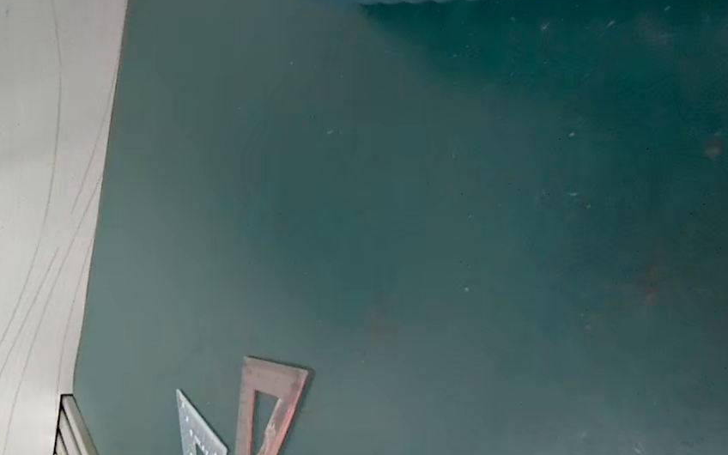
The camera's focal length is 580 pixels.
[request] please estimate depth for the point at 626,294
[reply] 16.6 centimetres
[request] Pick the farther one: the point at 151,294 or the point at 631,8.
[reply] The point at 151,294
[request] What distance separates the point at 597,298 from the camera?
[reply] 17.2 centimetres
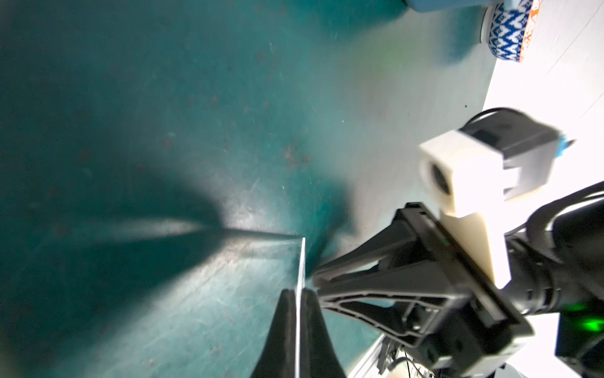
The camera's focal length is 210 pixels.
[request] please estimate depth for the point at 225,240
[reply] 10.2 centimetres
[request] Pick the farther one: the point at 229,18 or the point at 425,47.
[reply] The point at 425,47
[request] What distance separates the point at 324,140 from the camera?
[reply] 13.7 centimetres
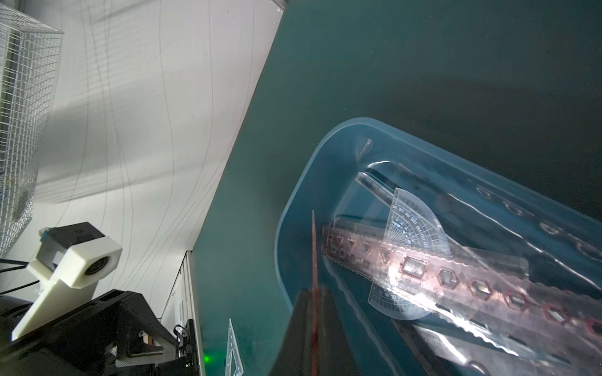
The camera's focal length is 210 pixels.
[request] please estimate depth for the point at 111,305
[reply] 20.9 centimetres
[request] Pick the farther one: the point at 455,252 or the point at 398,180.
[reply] The point at 398,180
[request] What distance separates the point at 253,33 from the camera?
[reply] 48.3 centimetres
